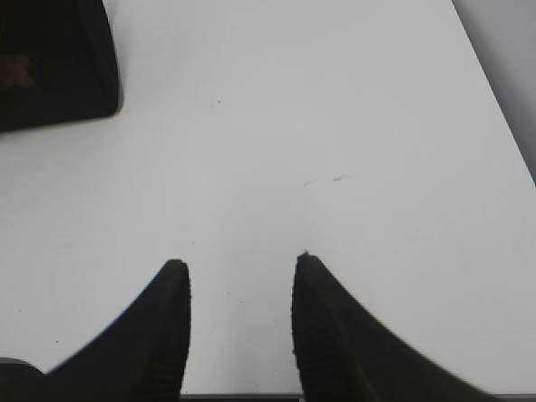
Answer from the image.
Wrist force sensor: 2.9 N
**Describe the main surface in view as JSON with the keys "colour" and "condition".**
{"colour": "white", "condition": "mostly bare, with a few small dark marks"}

**How far is the spot @ (42, 63) laterally from where the fingertips are in centimetres? Return JSON. Positive means right.**
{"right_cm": -14.3}

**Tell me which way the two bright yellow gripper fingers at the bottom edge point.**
They're black, not yellow, and point upward.

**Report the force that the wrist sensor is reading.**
The wrist force sensor reads 2.9 N.

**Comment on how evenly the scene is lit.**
The lighting is soft and fairly even, with no harsh shadows across the middle of the view.

